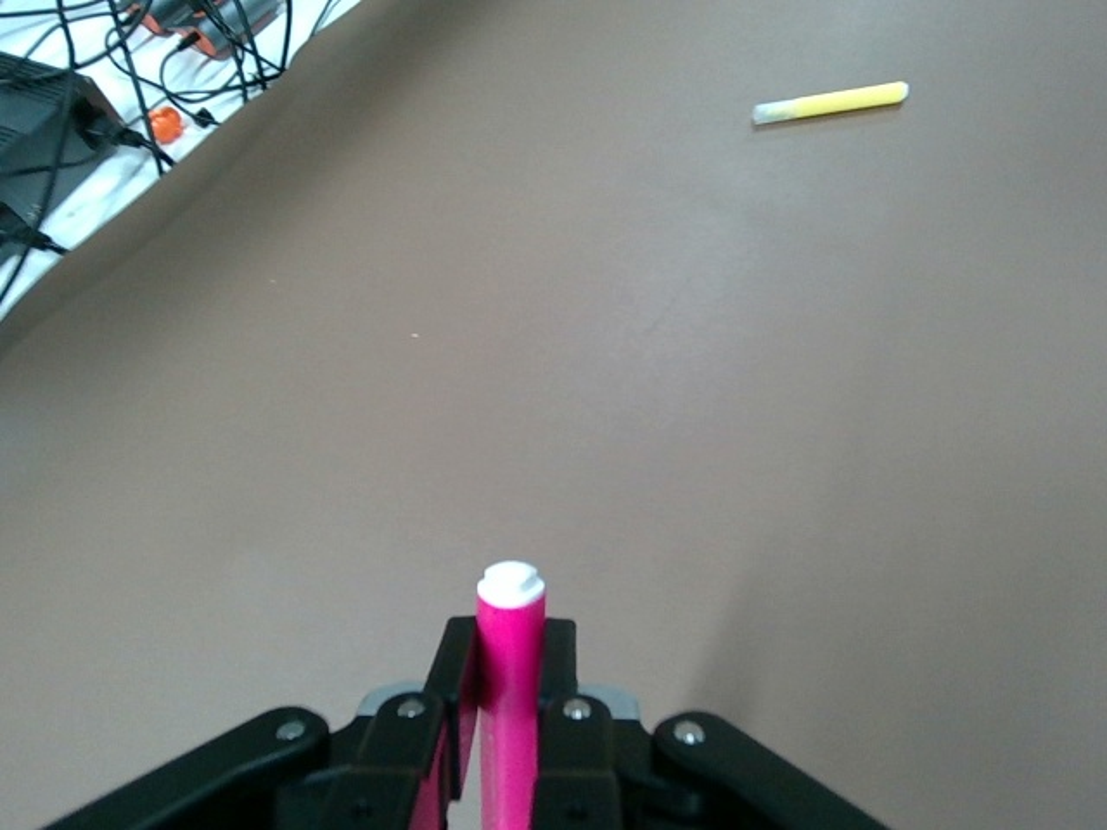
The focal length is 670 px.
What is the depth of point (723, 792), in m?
0.097
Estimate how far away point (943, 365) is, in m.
0.458
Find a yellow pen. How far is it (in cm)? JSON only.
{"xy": [886, 94], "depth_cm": 56.7}
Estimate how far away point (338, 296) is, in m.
0.516
